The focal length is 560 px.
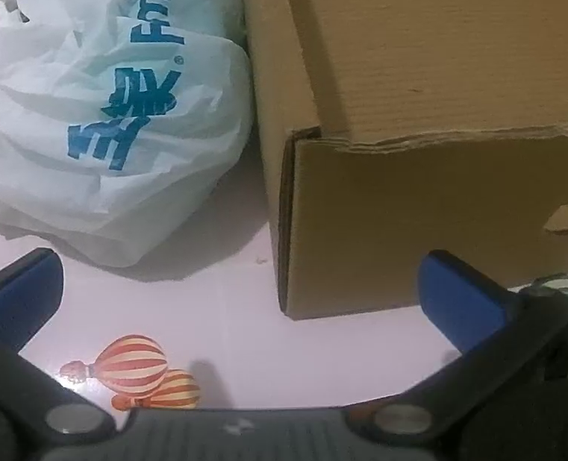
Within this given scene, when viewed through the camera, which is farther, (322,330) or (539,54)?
(539,54)

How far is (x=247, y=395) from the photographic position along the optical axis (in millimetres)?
231

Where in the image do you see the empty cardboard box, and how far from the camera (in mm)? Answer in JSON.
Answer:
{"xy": [478, 28], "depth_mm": 354}

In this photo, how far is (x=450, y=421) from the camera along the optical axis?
0.063m

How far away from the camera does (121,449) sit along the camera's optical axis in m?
0.056

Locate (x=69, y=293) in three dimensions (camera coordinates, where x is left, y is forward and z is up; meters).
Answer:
(0.100, 0.250, -0.032)

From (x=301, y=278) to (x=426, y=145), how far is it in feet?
0.250

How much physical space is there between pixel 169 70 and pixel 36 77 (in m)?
0.053

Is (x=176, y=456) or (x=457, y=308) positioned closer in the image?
(x=176, y=456)

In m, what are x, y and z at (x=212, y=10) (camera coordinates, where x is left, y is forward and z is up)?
(0.032, 0.235, 0.098)

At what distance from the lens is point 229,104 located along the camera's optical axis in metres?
0.218

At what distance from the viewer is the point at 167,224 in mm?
227

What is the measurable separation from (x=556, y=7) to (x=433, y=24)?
11.4 centimetres

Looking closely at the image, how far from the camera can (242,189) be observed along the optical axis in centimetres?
27.9

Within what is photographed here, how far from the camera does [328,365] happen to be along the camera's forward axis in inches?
9.34

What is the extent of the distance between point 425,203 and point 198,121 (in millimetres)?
94

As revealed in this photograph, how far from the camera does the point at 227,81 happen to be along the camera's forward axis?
8.60 inches

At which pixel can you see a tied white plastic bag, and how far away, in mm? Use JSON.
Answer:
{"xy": [97, 66], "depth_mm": 197}

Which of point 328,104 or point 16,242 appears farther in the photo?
point 328,104
